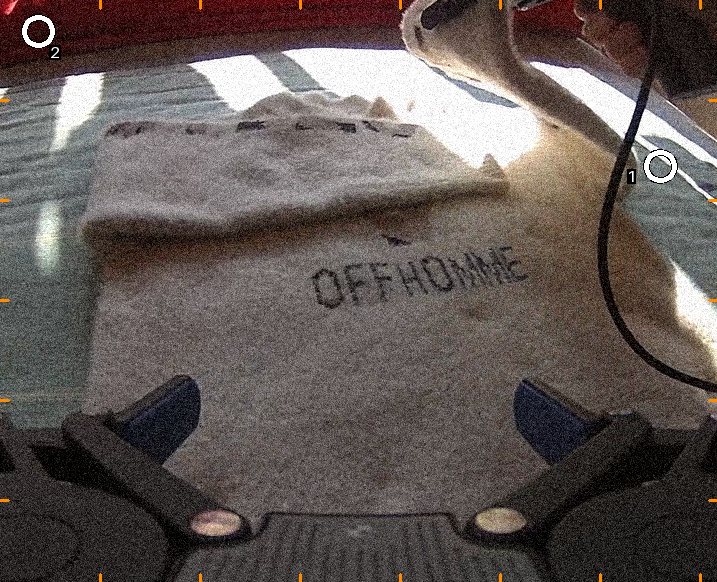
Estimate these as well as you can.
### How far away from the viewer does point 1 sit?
53.4 cm

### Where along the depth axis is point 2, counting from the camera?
58.7 cm

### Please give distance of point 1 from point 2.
96.7 cm

